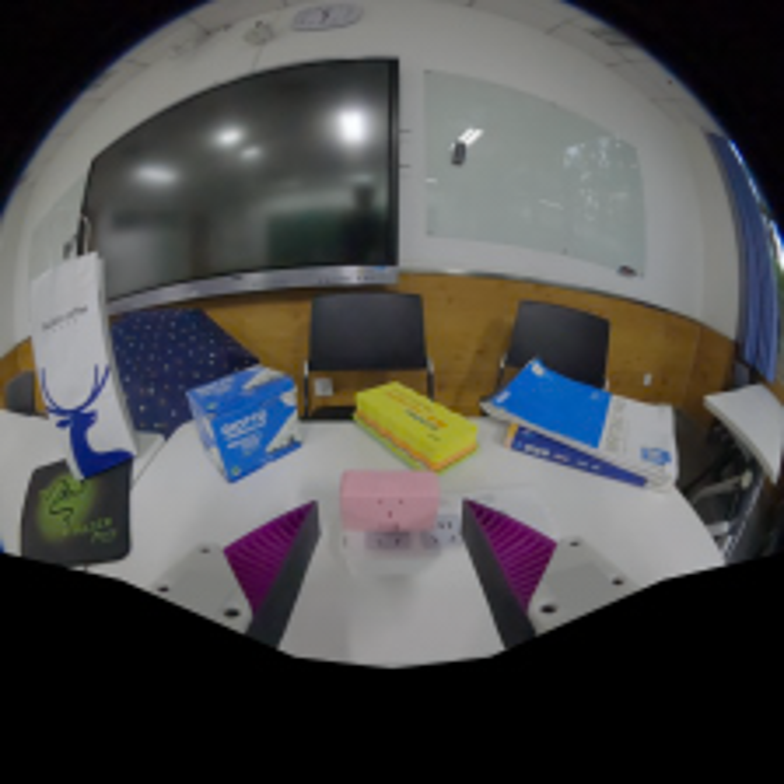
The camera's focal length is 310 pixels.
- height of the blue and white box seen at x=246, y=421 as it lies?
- 9.2 centimetres
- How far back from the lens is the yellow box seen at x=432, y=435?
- 33.7 centimetres
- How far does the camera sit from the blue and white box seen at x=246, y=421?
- 29.4 centimetres
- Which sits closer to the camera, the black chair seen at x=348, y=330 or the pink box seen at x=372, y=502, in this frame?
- the pink box
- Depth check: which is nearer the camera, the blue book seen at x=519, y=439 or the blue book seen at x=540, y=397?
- the blue book seen at x=519, y=439
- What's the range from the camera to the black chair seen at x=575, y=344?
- 108.4 centimetres
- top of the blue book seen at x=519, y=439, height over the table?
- 1.9 centimetres
